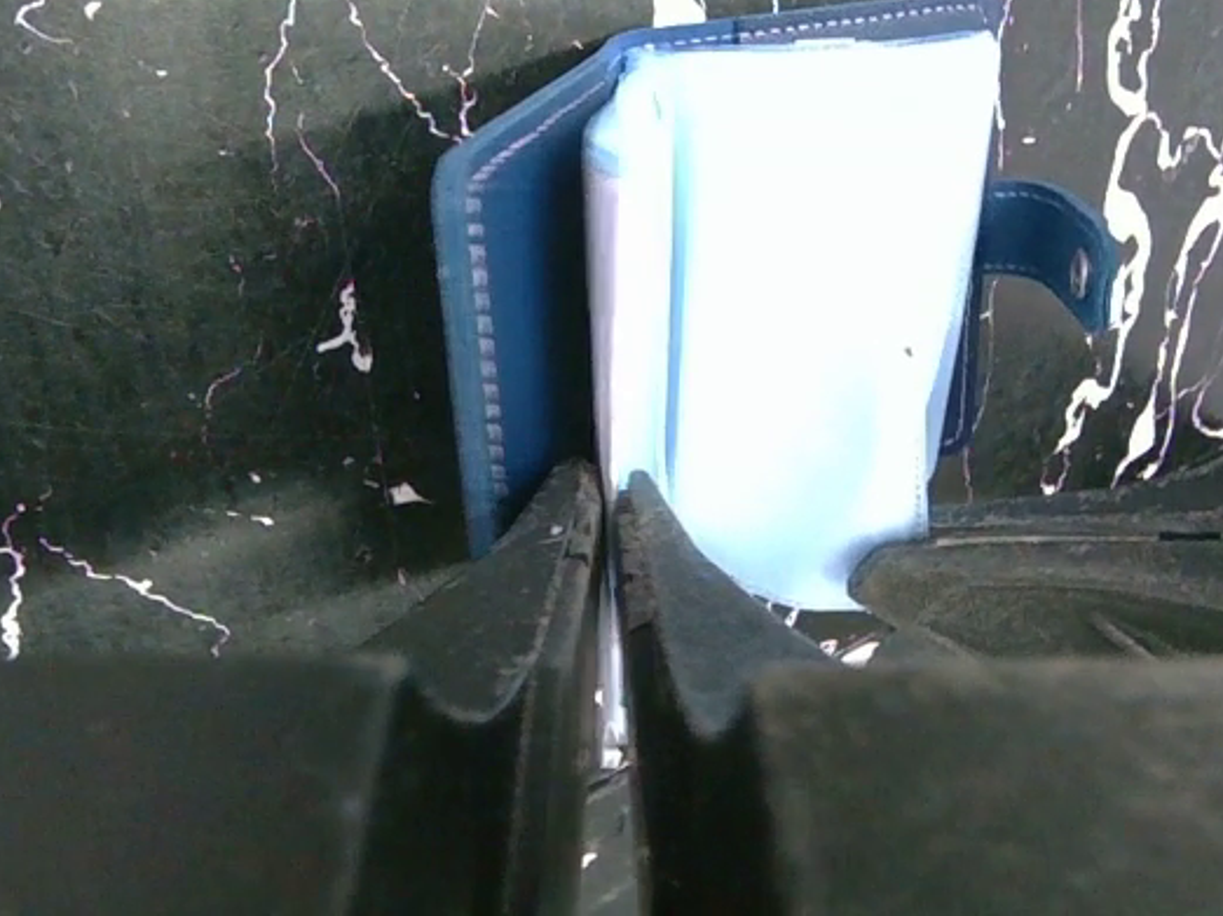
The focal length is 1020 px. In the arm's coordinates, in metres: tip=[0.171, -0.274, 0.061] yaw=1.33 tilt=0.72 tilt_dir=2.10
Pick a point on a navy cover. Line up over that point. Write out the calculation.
Navy cover: pixel (493, 296)
Spot straight below the gripper: (469, 377)
Offset right in the image ≈ -0.016 m (measured in the arm's xy plane; from this camera angle, the point appears right of the landing spot)
Offset up in the image ≈ 0.032 m
Image right, in the arm's axes = (cos(yaw), sin(yaw)) = (cos(1.33), sin(1.33)) = (0.238, 0.971)
Image up, in the arm's axes = (-sin(yaw), cos(yaw)) = (-0.971, 0.238)
Move = offset right × image right + offset up × image up = -0.016 × (0.238, 0.971) + 0.032 × (-0.971, 0.238) = (-0.035, -0.008) m
Target = tip + move = (0.171, -0.274) + (-0.035, -0.008) = (0.136, -0.282) m
Distance to move = √((-0.035)² + (-0.008)²) = 0.036 m
Already lined up (within 0.02 m)? 0.036 ≥ 0.02, so no
